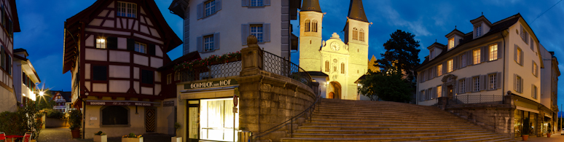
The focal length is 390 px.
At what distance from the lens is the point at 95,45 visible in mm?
21345

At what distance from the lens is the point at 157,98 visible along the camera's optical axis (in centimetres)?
2373

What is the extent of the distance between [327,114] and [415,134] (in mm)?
3827

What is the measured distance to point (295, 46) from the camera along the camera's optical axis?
110 ft

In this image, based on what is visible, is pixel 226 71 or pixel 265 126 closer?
pixel 265 126

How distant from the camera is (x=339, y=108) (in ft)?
68.1

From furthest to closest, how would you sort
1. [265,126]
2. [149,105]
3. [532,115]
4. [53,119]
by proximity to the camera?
1. [53,119]
2. [532,115]
3. [149,105]
4. [265,126]

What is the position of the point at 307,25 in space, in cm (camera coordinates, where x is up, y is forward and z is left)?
(722, 6308, -391)

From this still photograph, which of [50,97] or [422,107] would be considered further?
[50,97]

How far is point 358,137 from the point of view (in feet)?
50.5

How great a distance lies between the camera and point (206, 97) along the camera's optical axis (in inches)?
627

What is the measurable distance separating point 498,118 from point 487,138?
14.6 ft

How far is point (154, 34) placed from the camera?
23.9 metres

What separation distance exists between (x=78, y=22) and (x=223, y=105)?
1144 cm

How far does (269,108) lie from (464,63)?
77.2ft

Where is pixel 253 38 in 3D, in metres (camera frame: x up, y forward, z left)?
(1.09, 13.34, 0.99)

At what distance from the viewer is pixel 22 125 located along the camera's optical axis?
14.9 m

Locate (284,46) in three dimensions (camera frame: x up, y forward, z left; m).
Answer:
(1.32, 21.55, -0.11)

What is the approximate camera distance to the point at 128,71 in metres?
22.1

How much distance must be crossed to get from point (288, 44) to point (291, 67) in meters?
5.78

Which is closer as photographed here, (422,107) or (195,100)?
(195,100)

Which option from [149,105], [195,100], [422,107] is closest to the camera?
[195,100]

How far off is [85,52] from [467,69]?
89.3 feet
